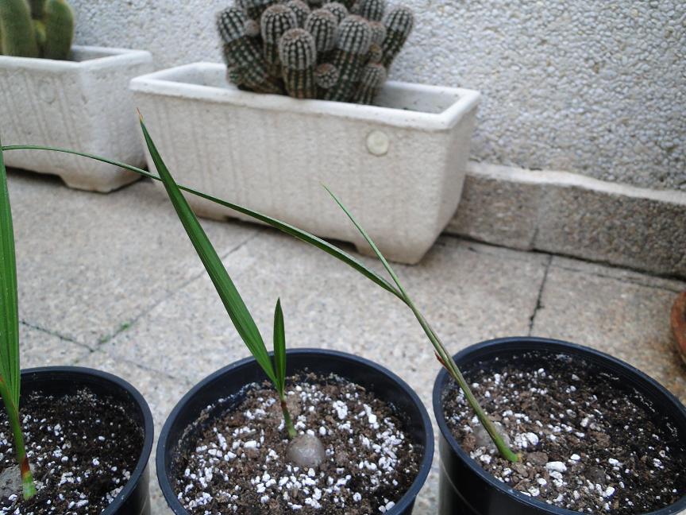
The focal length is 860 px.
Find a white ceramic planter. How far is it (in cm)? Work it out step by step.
Position in the image: (314, 153)
Endpoints: (148, 122), (462, 180)
Size in the image = √((462 - 148)² + (180 - 122)²) = 319 px
Physical size ≈ 36.0 cm
Depth = focal length × physical size / size in the image = 860 × 36.0 / 319 = 97.1 cm
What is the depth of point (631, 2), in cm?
89.5
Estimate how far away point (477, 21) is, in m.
0.97
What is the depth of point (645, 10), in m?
0.89
